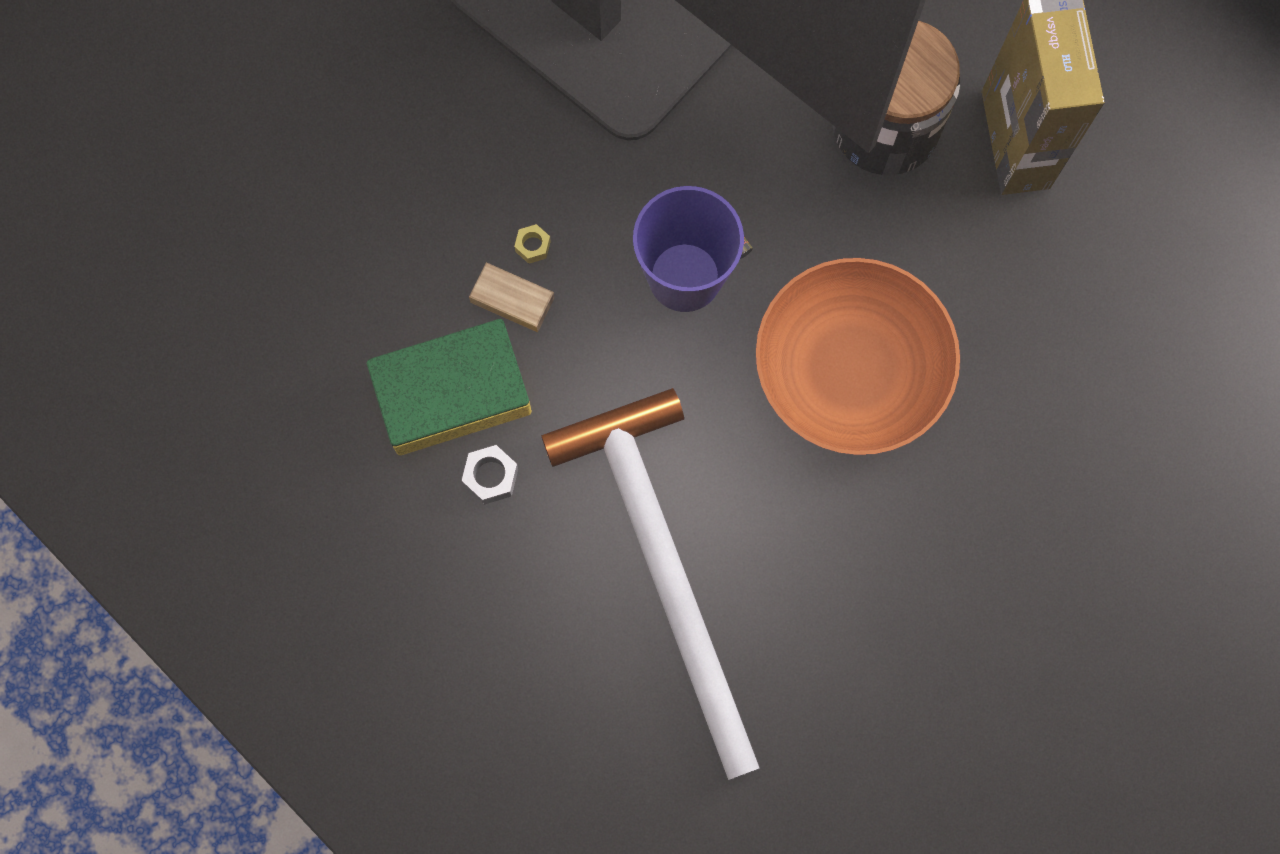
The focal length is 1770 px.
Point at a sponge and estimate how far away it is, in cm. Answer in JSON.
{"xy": [449, 387], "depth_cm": 136.7}
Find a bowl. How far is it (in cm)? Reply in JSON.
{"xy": [857, 356], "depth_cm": 141.0}
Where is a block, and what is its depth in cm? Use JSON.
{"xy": [511, 297], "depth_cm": 140.6}
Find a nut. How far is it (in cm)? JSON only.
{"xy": [528, 234], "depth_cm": 142.7}
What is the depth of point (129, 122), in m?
1.458
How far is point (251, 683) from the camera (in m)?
1.352
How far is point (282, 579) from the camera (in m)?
1.370
